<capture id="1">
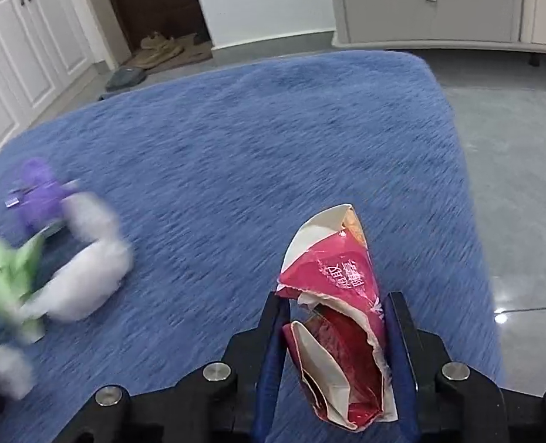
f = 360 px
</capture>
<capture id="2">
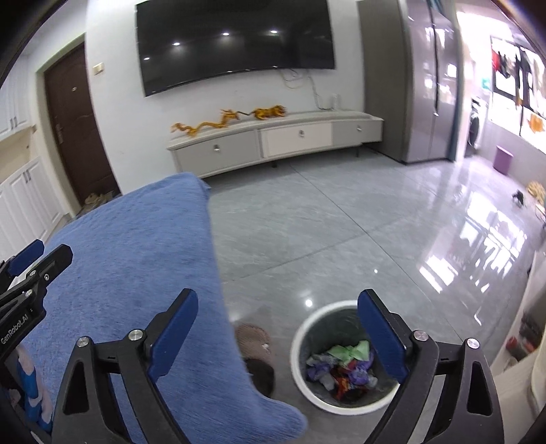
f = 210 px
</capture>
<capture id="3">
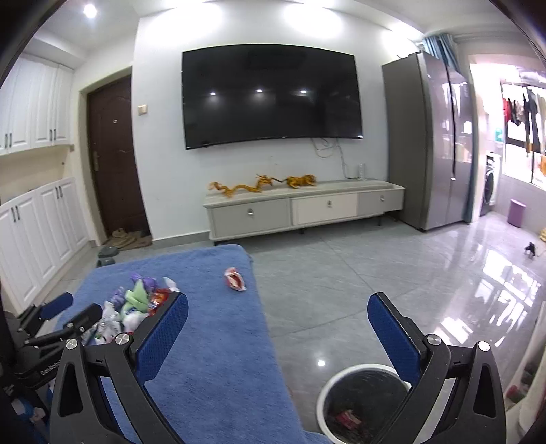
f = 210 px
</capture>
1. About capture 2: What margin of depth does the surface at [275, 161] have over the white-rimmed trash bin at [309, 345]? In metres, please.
About 1.334m.
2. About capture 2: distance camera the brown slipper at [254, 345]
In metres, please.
It's 0.535m away.
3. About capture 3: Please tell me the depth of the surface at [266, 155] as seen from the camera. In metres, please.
The surface at [266, 155] sits about 1.662m away.
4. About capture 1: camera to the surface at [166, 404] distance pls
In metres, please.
That's 0.075m.
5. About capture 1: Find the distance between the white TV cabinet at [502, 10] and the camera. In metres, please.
The depth is 0.821m.
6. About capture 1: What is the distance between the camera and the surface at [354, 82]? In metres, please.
The camera is 0.252m from the surface at [354, 82].
